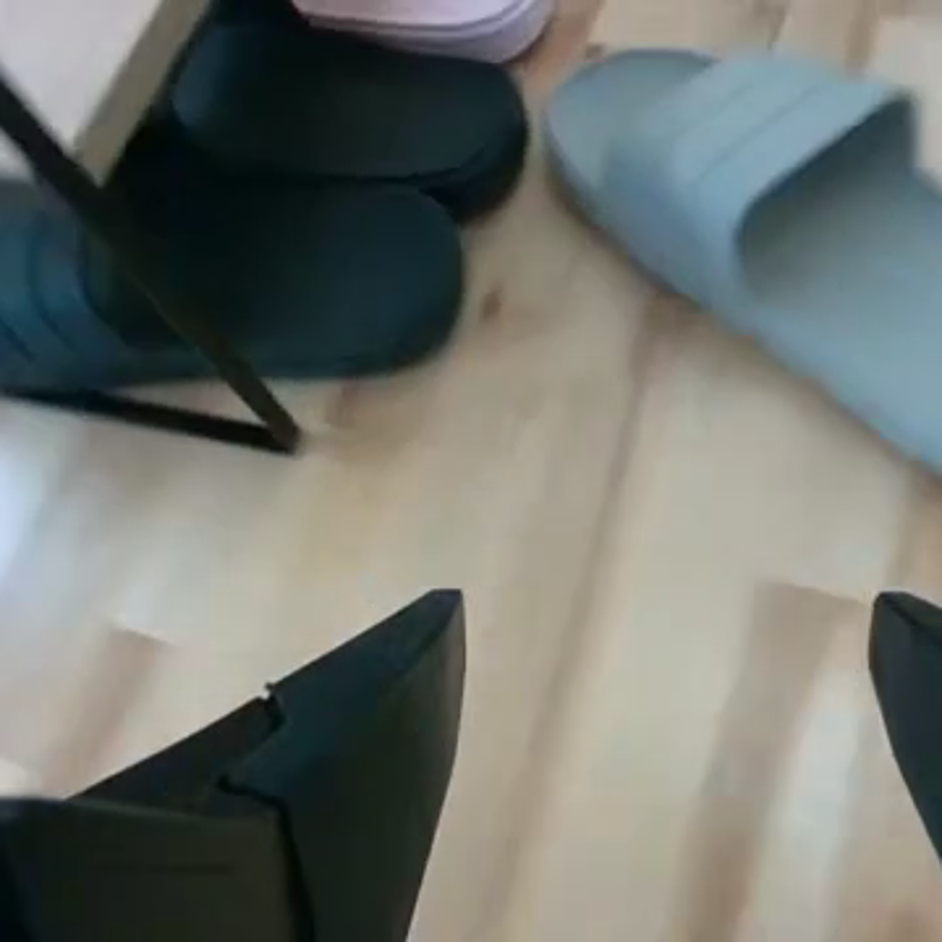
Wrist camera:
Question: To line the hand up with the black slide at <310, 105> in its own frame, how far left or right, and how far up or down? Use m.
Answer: Go 0.132 m left and 0.083 m up.

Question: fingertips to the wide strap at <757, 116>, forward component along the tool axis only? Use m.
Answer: The wide strap at <757, 116>: 0.225 m.

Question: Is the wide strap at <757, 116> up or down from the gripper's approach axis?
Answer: Go up.

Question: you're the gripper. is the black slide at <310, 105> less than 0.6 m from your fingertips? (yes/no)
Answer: yes

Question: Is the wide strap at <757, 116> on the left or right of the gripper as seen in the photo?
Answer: Right, no doubt.

